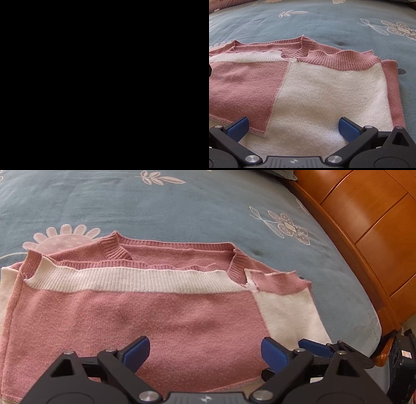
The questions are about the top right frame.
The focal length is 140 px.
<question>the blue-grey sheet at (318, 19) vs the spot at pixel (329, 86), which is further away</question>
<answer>blue-grey sheet at (318, 19)</answer>
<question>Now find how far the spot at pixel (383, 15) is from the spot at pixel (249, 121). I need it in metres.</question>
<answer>0.572</answer>
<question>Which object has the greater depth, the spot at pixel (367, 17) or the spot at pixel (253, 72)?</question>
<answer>spot at pixel (367, 17)</answer>
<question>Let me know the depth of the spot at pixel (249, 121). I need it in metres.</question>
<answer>0.144</answer>
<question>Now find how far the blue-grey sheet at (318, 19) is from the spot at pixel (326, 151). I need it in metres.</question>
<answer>0.388</answer>
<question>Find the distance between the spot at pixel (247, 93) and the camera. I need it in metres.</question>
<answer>0.169</answer>
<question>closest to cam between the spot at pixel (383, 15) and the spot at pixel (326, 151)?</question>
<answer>spot at pixel (326, 151)</answer>
